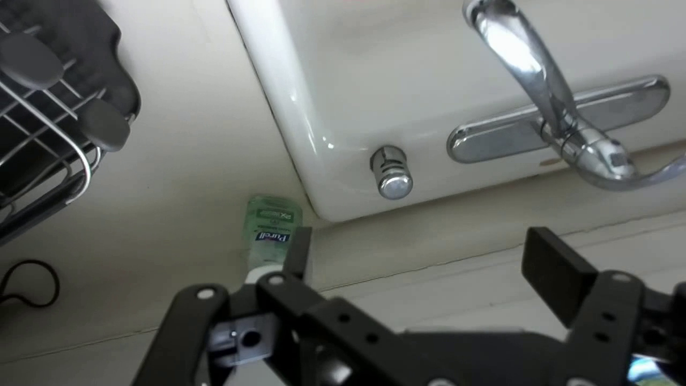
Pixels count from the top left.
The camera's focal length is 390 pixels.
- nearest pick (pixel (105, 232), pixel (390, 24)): pixel (390, 24)
